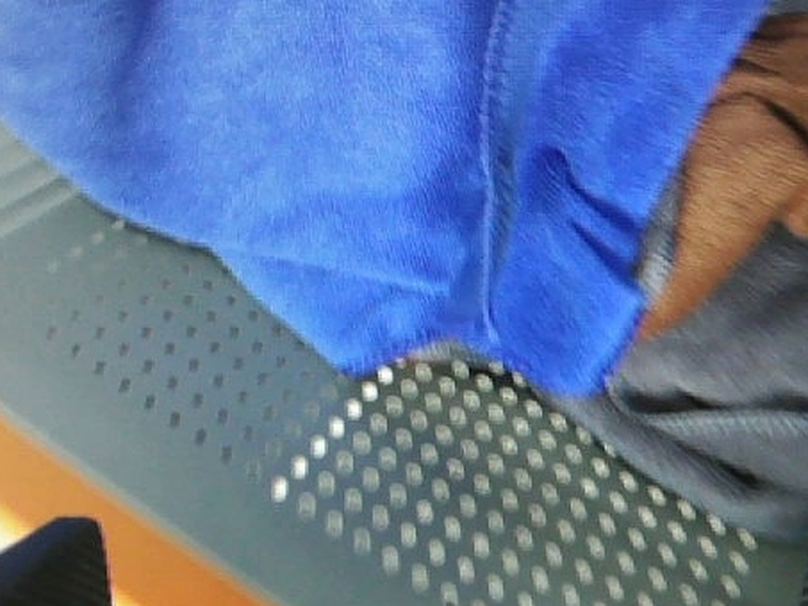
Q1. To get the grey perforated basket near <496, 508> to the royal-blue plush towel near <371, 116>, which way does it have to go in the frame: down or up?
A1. up

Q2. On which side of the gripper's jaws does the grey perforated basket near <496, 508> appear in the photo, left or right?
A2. right

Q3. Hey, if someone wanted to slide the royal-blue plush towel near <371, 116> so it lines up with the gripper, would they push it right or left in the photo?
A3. right

